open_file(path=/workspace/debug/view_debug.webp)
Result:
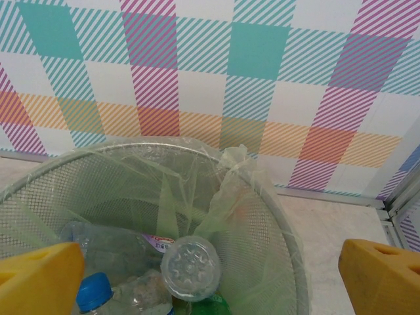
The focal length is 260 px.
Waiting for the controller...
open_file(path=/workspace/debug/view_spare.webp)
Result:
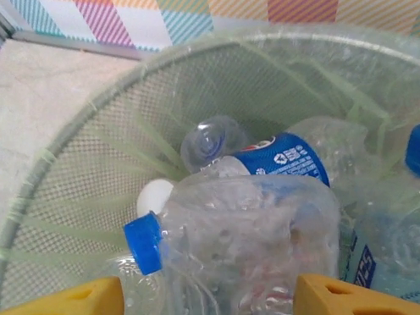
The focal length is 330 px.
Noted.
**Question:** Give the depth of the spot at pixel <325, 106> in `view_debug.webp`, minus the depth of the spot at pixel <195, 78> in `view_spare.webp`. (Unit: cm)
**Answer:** 26.0 centimetres

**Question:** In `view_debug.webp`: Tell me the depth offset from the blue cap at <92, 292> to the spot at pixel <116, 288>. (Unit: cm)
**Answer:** 4.8 centimetres

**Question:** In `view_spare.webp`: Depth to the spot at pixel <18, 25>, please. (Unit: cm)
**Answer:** 72.6 centimetres

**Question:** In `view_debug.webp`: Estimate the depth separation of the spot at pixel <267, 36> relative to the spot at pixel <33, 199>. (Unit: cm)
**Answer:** 15.8 centimetres

